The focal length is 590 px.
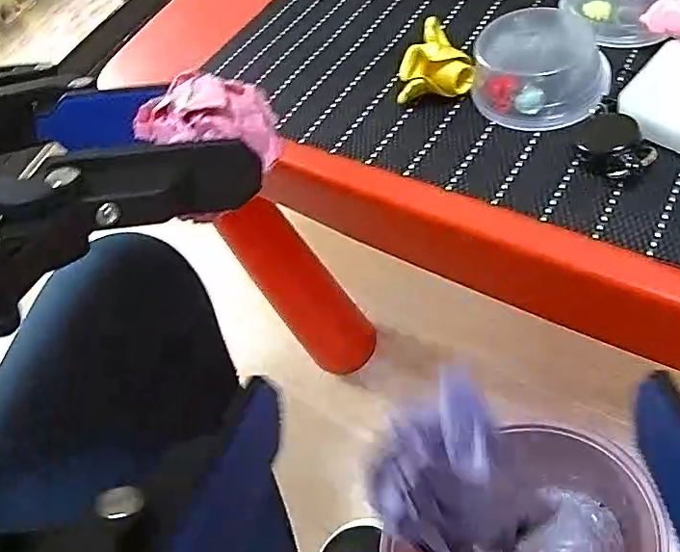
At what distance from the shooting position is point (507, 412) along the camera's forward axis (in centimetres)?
63.8

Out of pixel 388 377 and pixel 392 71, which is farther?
pixel 388 377

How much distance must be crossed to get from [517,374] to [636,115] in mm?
507

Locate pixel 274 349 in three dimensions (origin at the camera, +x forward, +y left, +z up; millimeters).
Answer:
(814, 91, -100)

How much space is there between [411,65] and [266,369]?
2.047 feet

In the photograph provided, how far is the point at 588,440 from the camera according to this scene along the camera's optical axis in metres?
0.41

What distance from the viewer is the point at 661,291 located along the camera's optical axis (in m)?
0.17

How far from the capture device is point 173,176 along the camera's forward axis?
0.13 m

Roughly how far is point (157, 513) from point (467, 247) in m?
0.16

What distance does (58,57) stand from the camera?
168.7cm

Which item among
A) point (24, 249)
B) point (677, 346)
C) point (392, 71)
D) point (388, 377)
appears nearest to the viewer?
point (24, 249)

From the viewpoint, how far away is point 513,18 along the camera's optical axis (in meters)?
0.23

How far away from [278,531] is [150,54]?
34.0 cm

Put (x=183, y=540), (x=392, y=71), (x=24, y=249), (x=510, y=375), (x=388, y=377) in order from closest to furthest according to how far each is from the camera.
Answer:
(x=183, y=540) → (x=24, y=249) → (x=392, y=71) → (x=510, y=375) → (x=388, y=377)

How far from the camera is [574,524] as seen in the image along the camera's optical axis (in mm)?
509

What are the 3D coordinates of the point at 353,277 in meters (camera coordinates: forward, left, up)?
(0.824, -0.019, -0.003)

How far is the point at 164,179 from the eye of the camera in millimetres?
129

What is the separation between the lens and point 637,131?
0.610ft

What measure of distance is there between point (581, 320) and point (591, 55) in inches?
4.15

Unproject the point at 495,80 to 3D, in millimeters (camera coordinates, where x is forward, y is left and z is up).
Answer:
(219, -60, 77)

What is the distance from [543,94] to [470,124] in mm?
35

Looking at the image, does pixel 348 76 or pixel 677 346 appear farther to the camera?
pixel 348 76

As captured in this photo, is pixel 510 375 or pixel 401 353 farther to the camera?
pixel 401 353
